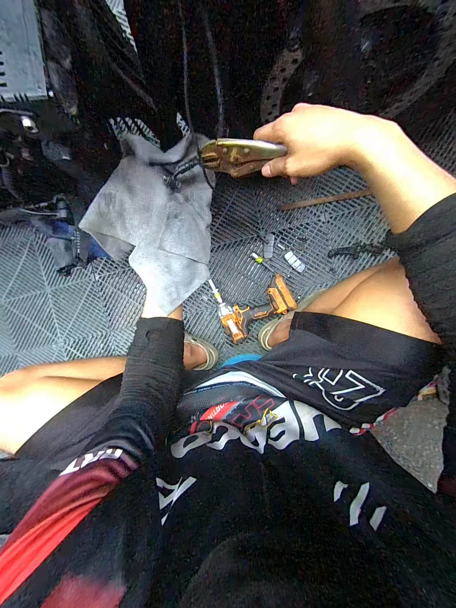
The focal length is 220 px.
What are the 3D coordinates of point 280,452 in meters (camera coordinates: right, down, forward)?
(0.060, 0.171, 0.249)

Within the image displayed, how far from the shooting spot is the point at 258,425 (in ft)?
0.971

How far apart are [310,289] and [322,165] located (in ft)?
1.539

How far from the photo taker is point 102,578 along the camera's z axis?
148 mm

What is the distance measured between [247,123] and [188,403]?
0.484 meters

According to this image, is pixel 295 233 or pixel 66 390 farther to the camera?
pixel 295 233

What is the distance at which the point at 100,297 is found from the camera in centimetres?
74.6

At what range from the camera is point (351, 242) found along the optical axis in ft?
2.165

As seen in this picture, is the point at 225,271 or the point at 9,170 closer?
the point at 9,170

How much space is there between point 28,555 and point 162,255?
341 millimetres

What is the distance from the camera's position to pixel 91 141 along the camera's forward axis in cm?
33.8

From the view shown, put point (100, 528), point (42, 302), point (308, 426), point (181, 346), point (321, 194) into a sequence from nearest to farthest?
point (100, 528), point (308, 426), point (181, 346), point (321, 194), point (42, 302)

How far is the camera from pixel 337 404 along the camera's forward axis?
13.01 inches

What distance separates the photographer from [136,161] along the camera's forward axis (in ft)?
1.174

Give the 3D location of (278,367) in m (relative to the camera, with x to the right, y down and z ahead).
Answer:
(0.093, 0.117, 0.399)

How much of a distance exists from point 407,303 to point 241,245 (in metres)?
0.500

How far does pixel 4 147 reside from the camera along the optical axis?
322 millimetres

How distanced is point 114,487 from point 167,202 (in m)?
0.367

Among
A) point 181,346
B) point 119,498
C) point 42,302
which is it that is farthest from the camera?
point 42,302

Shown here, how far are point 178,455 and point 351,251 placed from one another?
0.670 metres

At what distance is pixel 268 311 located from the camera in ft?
2.110

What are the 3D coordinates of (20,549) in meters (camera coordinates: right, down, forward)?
(-0.152, 0.179, 0.159)

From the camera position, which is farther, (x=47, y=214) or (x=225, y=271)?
(x=225, y=271)
